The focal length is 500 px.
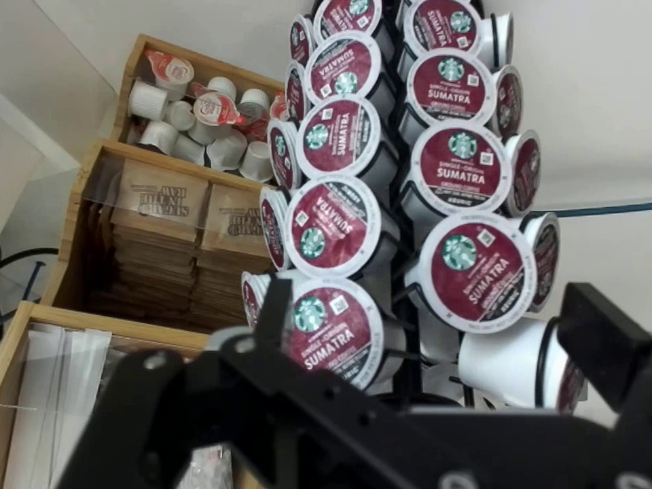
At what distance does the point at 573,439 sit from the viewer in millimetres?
88

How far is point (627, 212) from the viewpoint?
1.965 feet

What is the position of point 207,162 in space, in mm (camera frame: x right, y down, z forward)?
(-116, -80, 489)

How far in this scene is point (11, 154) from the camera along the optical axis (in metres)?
0.406

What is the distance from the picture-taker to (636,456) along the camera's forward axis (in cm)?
7.3

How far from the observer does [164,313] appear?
0.479m

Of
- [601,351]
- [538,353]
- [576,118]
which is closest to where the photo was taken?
[601,351]

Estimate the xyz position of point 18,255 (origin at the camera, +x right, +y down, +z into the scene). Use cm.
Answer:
(-43.9, 1.5, 71.9)

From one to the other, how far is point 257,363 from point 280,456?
0.78 inches

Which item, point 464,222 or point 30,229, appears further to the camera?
point 30,229

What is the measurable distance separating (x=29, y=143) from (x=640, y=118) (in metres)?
0.566

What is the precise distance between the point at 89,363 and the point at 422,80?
0.259 metres

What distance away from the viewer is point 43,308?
0.297m

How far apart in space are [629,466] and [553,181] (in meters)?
0.552

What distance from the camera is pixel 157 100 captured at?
17.47 inches

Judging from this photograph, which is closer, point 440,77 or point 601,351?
point 601,351

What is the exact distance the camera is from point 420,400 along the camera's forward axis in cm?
23.2
